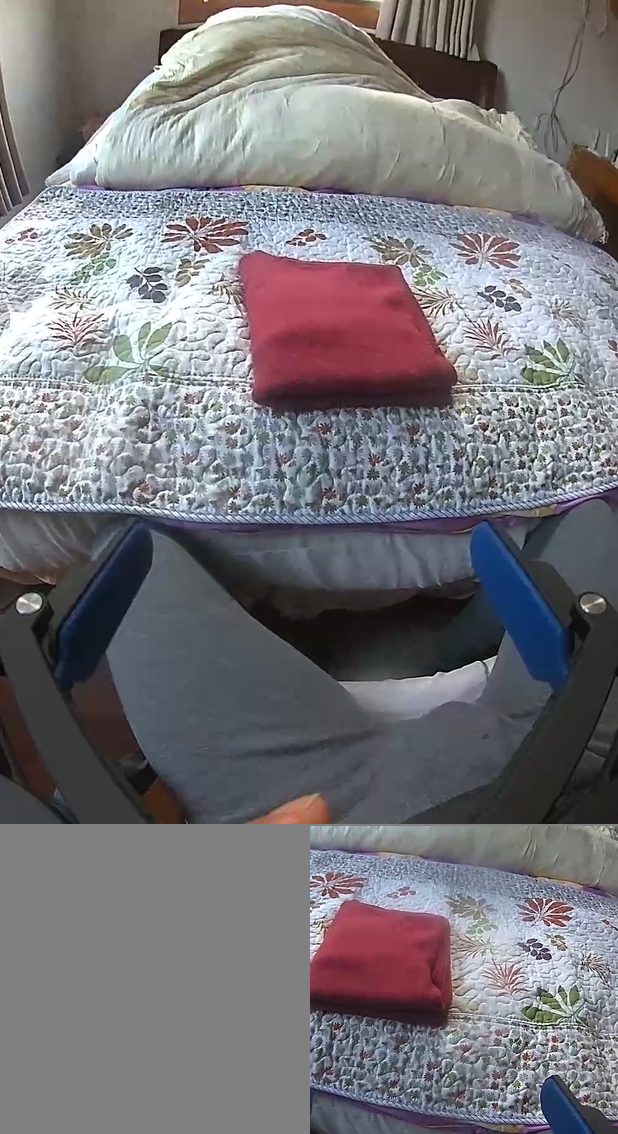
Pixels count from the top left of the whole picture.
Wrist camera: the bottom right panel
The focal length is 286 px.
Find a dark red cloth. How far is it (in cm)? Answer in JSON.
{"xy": [382, 962], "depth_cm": 45.9}
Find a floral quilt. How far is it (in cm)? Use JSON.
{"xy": [566, 1034], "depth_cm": 44.1}
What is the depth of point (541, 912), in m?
0.733
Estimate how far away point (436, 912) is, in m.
0.679
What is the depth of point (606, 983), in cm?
53.5
